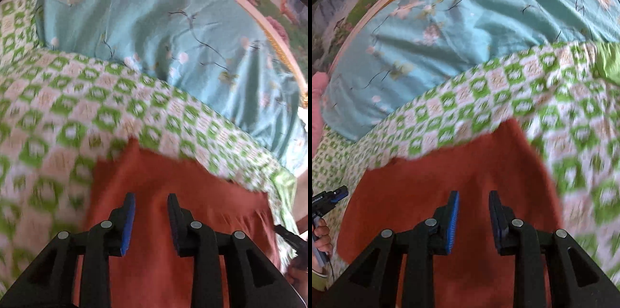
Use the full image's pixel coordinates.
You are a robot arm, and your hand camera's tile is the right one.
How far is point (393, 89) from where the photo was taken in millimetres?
375

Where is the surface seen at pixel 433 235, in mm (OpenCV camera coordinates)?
(-19, 47, 75)

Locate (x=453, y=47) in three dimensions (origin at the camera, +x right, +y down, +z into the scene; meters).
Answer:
(-0.031, -0.242, 0.269)

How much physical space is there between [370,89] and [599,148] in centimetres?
57.1

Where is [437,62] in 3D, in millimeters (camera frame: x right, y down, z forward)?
(-75, -229, 315)

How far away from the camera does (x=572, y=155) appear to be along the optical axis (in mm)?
150

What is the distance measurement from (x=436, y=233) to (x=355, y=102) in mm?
561

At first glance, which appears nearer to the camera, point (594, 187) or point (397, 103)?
point (594, 187)

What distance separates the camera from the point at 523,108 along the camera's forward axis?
0.753 ft

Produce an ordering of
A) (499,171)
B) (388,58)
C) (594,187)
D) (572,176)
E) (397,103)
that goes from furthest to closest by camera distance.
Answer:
(397,103)
(388,58)
(499,171)
(572,176)
(594,187)

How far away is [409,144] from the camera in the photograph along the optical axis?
33.9 cm

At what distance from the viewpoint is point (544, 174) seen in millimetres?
149

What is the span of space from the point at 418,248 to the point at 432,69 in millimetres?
386

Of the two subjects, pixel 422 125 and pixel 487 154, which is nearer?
pixel 487 154

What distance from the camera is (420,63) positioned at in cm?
31.8

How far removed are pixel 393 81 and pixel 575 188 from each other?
0.473 meters

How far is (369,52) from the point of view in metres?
0.275

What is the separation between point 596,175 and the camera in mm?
119

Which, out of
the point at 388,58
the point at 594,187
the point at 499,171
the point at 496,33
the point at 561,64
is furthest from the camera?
the point at 388,58

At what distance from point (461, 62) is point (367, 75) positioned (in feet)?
0.964

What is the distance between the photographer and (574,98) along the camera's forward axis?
0.190m

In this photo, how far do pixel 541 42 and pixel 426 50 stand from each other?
26.9 centimetres

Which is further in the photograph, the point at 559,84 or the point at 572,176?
the point at 559,84
